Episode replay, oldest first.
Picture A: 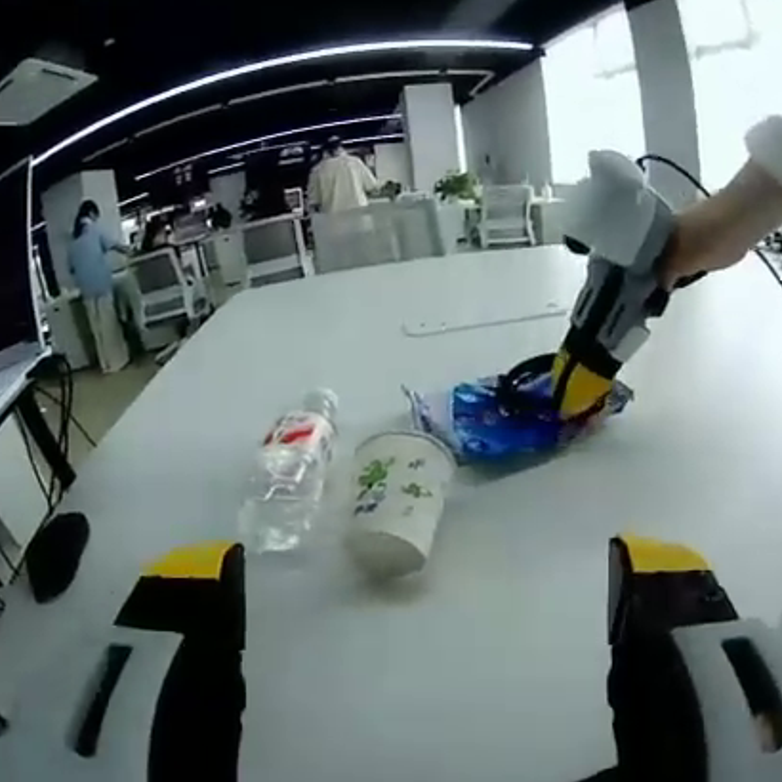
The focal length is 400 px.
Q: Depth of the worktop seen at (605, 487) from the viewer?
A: 28.4 cm
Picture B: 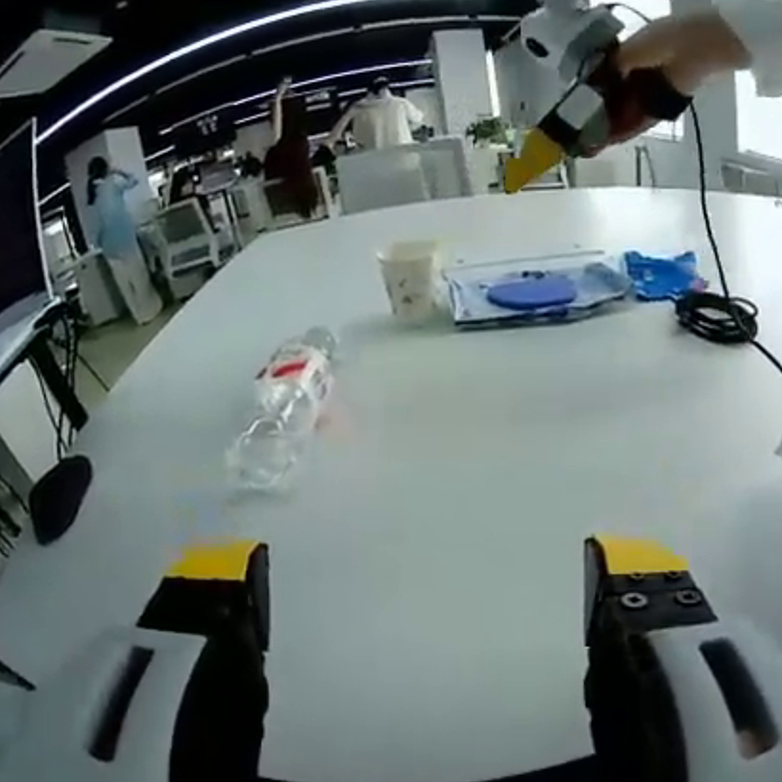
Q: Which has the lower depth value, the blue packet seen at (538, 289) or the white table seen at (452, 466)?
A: the white table
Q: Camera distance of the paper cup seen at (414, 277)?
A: 40.4 cm
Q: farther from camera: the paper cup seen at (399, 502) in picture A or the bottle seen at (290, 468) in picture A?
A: the bottle
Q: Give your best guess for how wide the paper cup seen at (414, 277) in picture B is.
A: 6.0 cm
